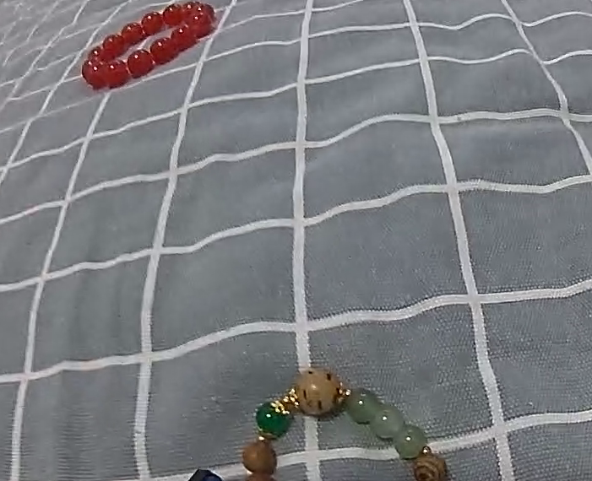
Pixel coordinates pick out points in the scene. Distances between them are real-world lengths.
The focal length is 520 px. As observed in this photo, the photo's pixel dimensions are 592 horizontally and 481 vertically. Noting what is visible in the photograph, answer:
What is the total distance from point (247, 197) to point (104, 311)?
0.058 metres

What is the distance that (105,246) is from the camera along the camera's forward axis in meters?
0.174

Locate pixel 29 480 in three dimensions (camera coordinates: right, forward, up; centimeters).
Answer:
(-8.4, 12.9, -6.3)

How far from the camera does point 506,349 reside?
12.0 cm

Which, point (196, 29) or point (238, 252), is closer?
point (238, 252)

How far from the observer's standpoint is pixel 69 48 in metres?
0.308

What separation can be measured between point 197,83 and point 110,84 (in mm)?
59

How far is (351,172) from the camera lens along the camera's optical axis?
166 millimetres

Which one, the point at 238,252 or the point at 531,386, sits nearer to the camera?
the point at 531,386

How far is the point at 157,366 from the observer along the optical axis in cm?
14.1

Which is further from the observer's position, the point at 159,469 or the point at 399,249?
the point at 399,249

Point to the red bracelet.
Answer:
(150, 43)

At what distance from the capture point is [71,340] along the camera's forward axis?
0.154 meters

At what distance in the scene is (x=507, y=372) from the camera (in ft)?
0.383

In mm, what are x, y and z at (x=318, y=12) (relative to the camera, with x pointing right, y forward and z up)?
(5, 247, 115)

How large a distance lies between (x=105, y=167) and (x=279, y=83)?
0.252ft

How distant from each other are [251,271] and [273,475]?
59 mm

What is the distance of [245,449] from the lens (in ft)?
0.392
